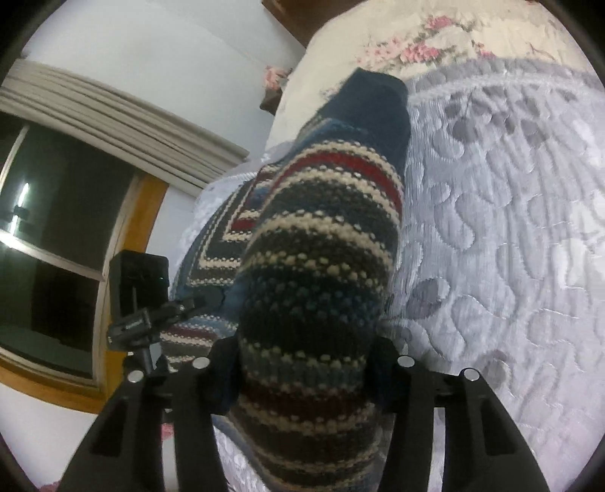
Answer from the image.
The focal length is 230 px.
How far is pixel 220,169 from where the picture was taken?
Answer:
Roughly 1156 mm from the viewpoint.
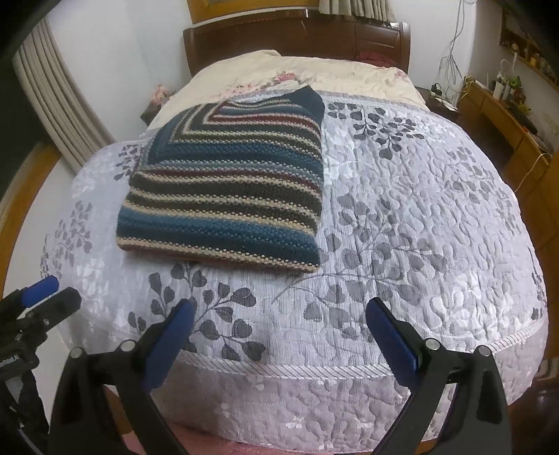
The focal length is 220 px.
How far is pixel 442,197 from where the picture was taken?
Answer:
Roughly 254 mm from the viewpoint.
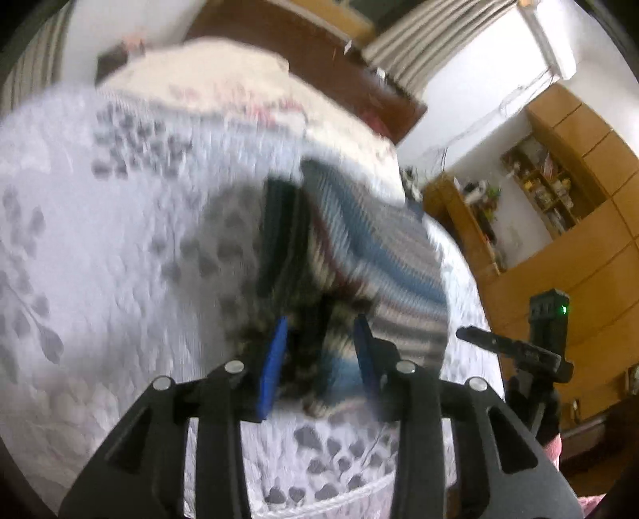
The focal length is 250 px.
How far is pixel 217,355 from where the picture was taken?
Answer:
Roughly 166 mm from the viewpoint.
